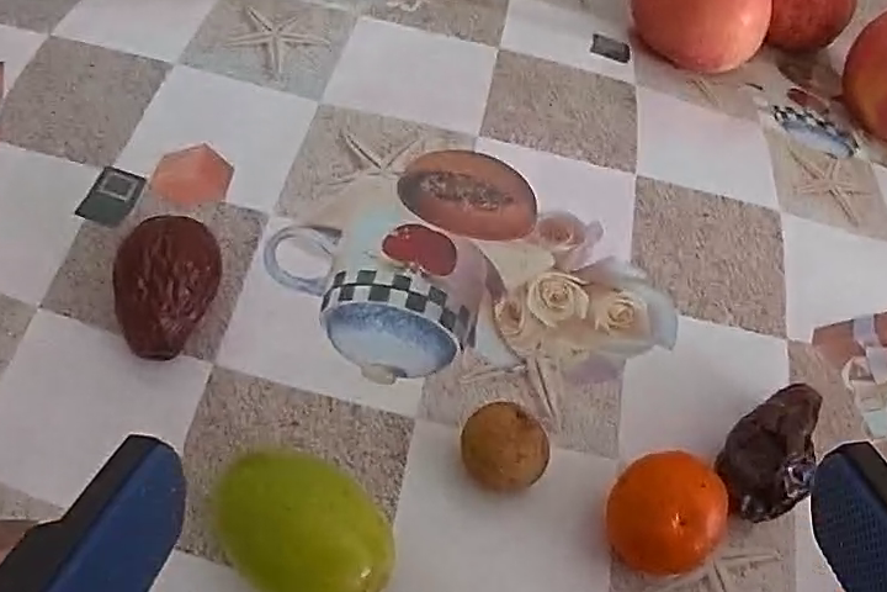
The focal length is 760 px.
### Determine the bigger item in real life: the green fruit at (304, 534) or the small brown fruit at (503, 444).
The green fruit

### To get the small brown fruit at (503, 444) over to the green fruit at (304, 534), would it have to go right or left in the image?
Left

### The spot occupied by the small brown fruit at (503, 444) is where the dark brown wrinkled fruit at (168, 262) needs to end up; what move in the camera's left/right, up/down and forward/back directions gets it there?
Right 0.101 meters; down 0.051 meters; back 0.006 meters

